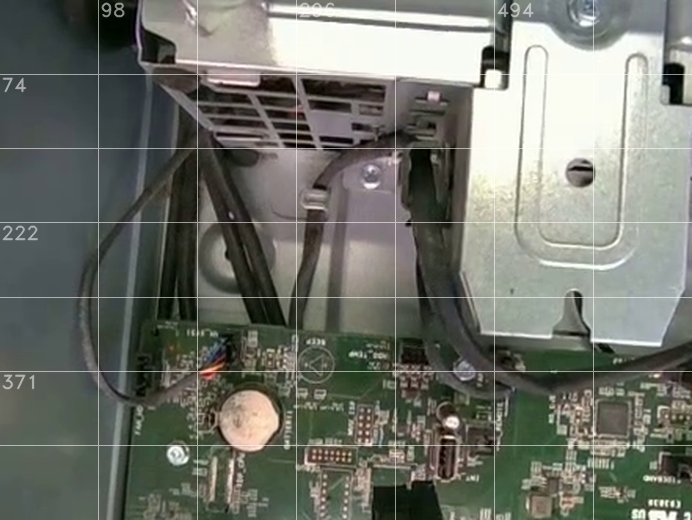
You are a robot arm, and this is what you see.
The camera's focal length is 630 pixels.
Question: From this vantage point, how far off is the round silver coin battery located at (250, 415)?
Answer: 20.6 cm

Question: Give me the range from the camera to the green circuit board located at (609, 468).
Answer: 20.8 cm

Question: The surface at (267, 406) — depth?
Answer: 20.6 cm

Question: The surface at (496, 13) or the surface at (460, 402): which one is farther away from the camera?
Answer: The surface at (460, 402)

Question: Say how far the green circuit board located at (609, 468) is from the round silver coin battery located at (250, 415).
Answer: 12.3 cm

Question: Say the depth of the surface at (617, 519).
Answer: 20.7 cm

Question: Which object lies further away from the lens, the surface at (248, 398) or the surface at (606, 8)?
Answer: The surface at (248, 398)

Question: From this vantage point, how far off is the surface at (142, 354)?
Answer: 20.6 cm

